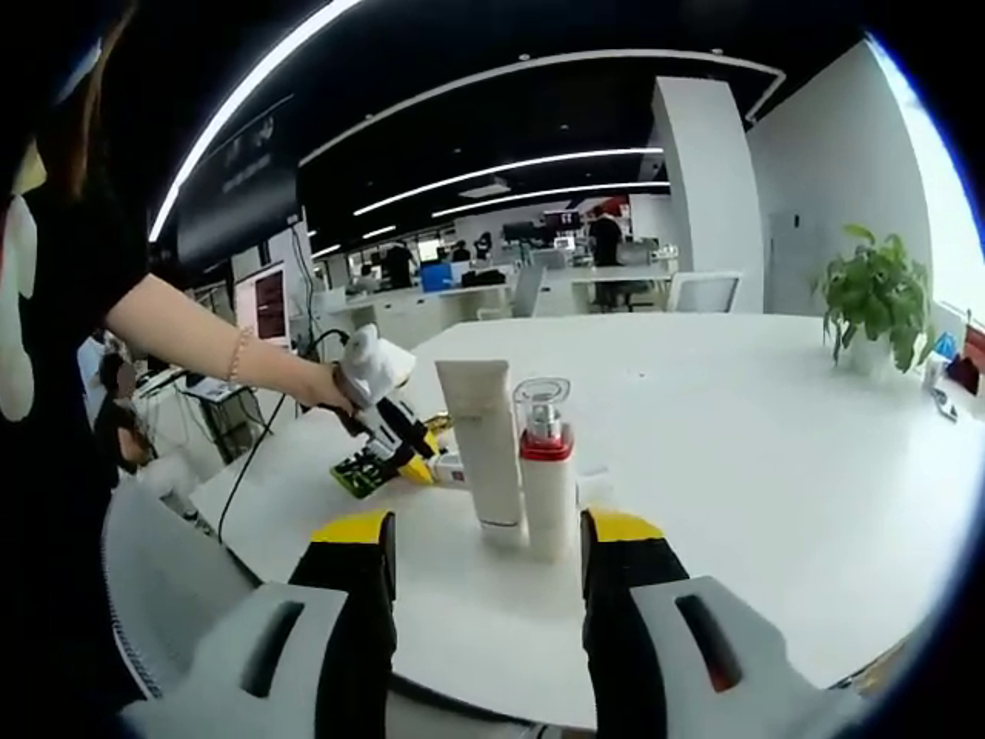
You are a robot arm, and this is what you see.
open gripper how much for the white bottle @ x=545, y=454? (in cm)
3.8 cm
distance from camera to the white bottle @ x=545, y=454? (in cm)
22.1 cm
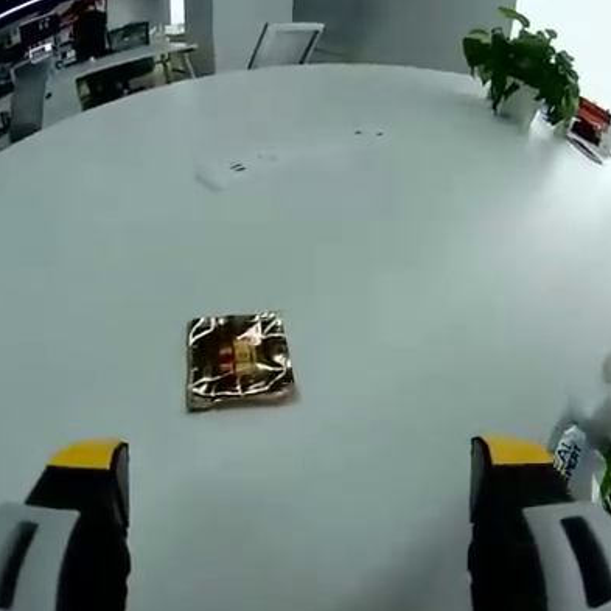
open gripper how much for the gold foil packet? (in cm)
6.3 cm
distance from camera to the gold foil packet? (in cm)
19.6 cm
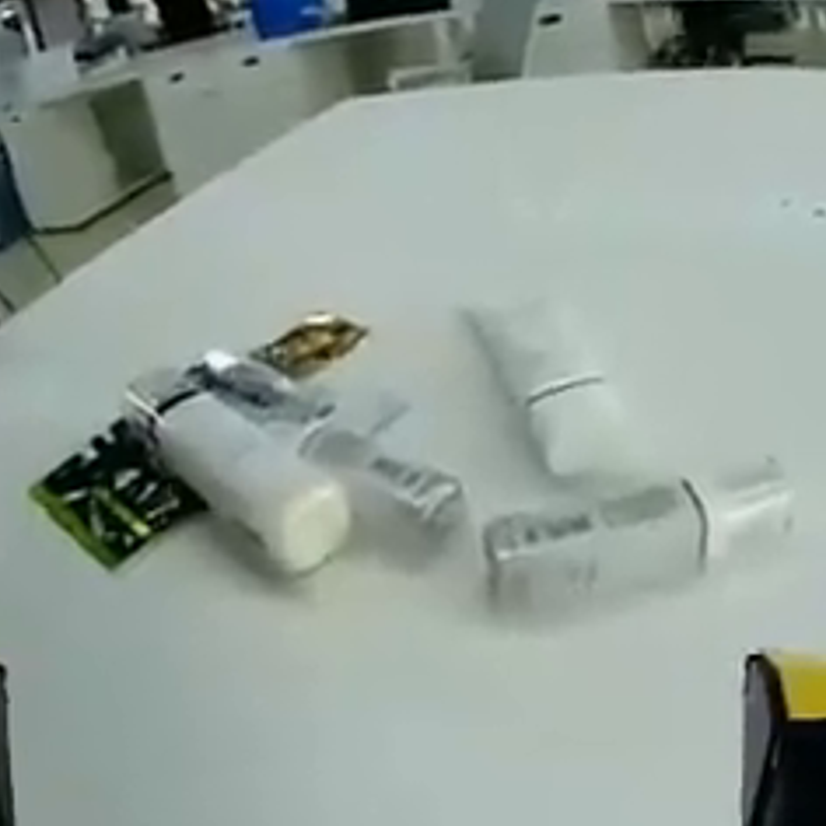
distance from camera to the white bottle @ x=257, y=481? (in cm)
31.3 cm
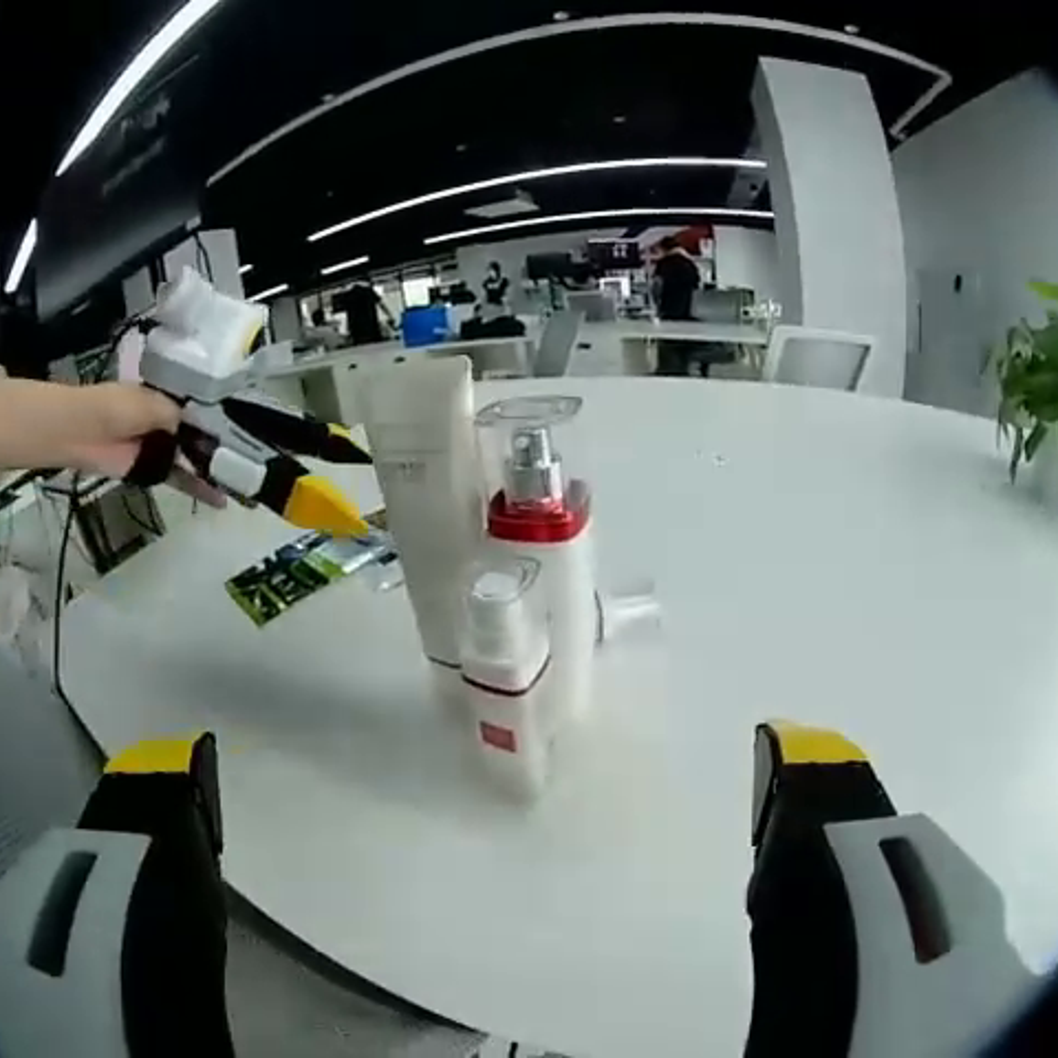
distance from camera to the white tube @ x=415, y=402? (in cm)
18.7 cm
